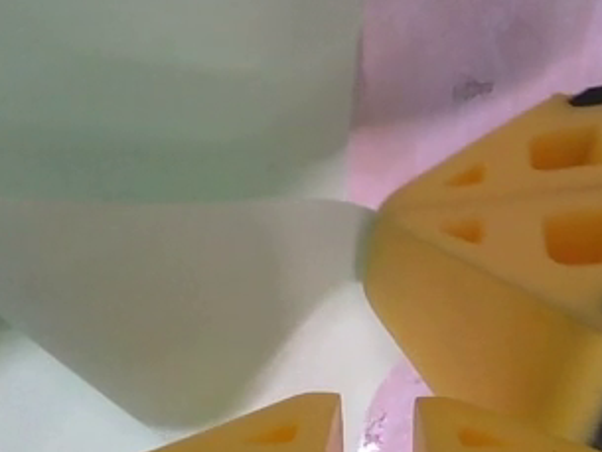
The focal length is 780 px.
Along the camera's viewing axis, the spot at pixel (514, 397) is 9.2 centimetres out.
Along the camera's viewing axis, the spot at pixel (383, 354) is 17.1 centimetres out.
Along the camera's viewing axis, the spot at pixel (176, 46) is 10.5 centimetres out.
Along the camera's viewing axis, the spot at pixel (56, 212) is 10.2 centimetres out.
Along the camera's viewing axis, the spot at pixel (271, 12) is 11.3 centimetres out.
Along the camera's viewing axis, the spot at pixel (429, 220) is 10.3 centimetres out.
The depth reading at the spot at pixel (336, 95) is 13.0 centimetres.
